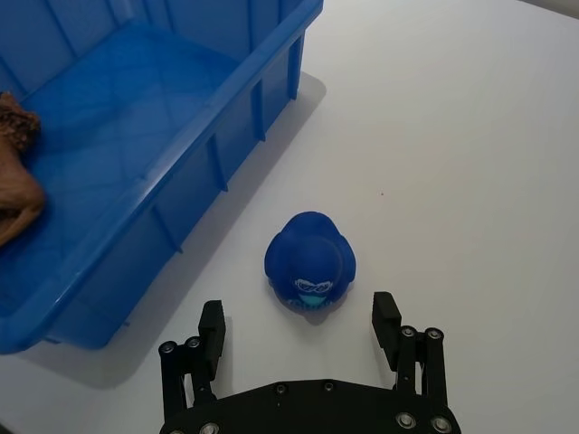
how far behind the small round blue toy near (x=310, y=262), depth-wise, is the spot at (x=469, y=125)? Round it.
~0.11 m
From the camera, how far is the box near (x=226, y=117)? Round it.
~0.17 m
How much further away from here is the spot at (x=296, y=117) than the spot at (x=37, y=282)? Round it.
~0.08 m
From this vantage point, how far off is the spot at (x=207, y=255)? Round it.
~0.21 m
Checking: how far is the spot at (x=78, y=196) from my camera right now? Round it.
~0.21 m
